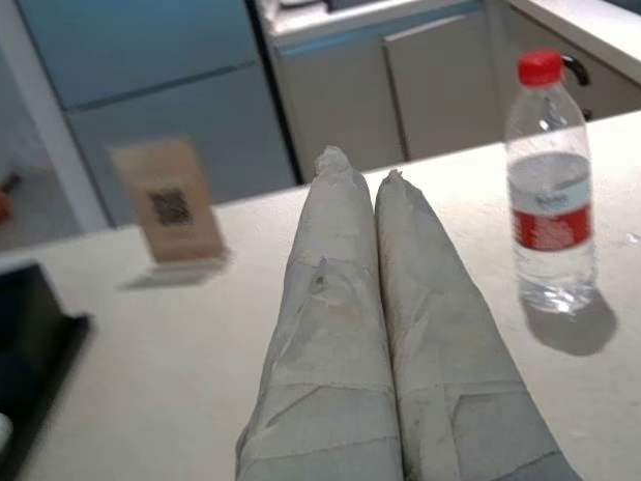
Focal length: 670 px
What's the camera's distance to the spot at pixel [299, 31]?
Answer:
Its depth is about 196.9 cm.
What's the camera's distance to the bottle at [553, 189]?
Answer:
Its depth is about 51.2 cm.
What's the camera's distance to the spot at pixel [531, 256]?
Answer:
Its depth is about 54.8 cm.
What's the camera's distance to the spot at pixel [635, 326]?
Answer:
Its depth is about 52.6 cm.
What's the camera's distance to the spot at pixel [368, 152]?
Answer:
Its depth is about 214.8 cm.
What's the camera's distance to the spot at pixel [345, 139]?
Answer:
Its depth is about 212.3 cm.
